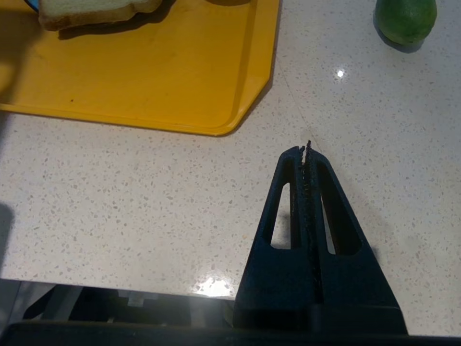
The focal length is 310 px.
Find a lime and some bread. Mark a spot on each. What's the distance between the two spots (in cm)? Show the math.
Lime: pixel (406, 17), depth ≈ 33.0 cm
Bread: pixel (84, 13), depth ≈ 32.7 cm
Gap in the image plane ≈ 34.9 cm
Depth gap = 33.0 - 32.7 = 0.3 cm
Straight-line distance = √(gap in the image plane² + depth gap²) = √(34.9² + 0.3²) = 34.9 cm
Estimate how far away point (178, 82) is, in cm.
33.6
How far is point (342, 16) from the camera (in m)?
0.365
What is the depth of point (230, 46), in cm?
35.1
